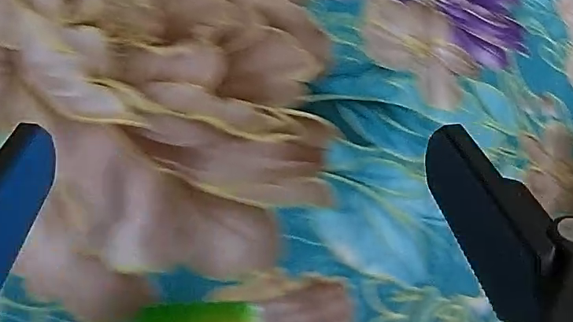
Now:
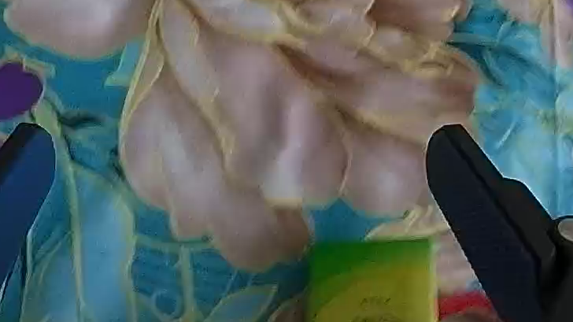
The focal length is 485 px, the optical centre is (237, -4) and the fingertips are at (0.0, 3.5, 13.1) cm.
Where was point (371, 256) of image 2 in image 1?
[192, 320]
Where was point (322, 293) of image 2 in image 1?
out of view
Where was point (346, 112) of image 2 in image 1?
[189, 183]
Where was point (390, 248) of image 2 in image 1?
[214, 311]
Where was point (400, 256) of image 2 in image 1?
[219, 320]
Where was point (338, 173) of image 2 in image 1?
[179, 241]
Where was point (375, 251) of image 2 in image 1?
[196, 315]
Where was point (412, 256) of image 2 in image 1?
[229, 321]
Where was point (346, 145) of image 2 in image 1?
[188, 214]
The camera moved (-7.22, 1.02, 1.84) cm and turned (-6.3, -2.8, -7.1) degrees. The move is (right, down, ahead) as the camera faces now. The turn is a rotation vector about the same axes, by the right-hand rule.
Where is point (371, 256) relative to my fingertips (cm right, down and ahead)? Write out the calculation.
Match in image 1: (192, 320)
Lens distortion: too large to triangulate
Depth ≈ 15.3 cm
Right of the camera ≈ 4.9 cm
Down from the camera ≈ 9.5 cm
From the fingertips = (right, down, depth) − fingertips = (4.9, 9.5, 15.3) − (0.0, 3.5, 13.1) = (4.9, 6.0, 2.2) cm
Would closing now pinch that exact spot? no
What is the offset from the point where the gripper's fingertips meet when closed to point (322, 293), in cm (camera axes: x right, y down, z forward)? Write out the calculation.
Match in image 1: out of view, so can't triangulate
Depth ≈ 14.8 cm
Right of the camera ≈ 3.1 cm
Down from the camera ≈ 10.6 cm
From the fingertips = (right, down, depth) − fingertips = (3.1, 10.6, 14.8) − (0.0, 3.5, 13.1) = (3.1, 7.1, 1.7) cm
Would closing now pinch that exact spot? no
